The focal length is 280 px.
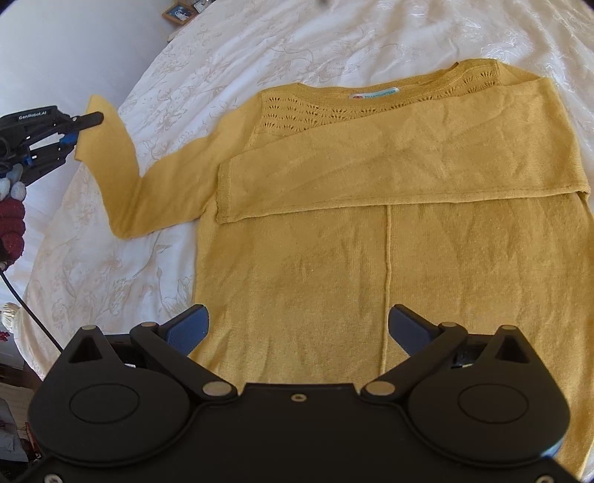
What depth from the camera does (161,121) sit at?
1.512ft

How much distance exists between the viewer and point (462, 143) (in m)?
0.21

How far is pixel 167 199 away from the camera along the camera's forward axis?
34.6 centimetres

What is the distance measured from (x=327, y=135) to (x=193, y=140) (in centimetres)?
21.7

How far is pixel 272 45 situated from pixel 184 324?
1.635 ft

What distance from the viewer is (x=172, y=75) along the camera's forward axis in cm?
54.4

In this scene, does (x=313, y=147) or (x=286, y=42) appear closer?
(x=313, y=147)

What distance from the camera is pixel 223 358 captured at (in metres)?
0.23

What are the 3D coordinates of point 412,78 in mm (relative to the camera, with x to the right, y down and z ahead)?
(129, -192, 260)

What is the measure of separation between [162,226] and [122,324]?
0.14 m

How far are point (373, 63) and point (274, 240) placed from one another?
262 mm

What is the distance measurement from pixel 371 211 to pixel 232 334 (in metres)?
0.16

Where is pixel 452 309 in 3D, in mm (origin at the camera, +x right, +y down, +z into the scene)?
(108, 46, 172)

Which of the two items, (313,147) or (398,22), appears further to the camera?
(398,22)

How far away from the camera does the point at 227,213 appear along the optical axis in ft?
0.96

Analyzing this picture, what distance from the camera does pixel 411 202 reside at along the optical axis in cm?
21.2

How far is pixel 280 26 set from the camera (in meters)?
0.44

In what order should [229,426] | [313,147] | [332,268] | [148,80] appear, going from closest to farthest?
[229,426], [332,268], [313,147], [148,80]

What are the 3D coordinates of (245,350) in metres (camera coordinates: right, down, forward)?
(-0.048, 0.092, 0.226)

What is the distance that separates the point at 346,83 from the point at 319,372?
1.043 feet

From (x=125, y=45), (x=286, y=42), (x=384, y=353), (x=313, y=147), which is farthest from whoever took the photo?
(x=125, y=45)

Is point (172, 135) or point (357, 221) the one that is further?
point (172, 135)

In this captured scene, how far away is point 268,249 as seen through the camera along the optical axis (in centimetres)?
25.6
